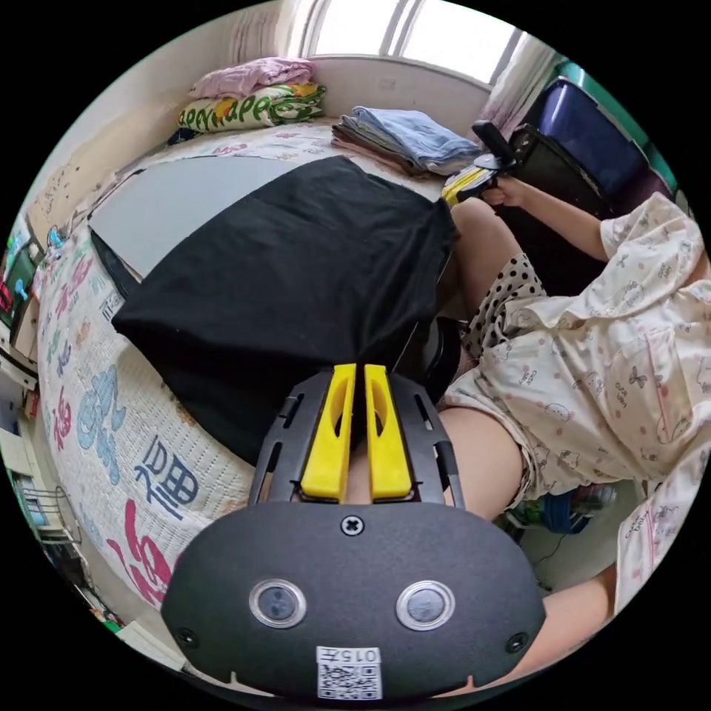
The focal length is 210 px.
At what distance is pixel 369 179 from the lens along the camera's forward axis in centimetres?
49.6
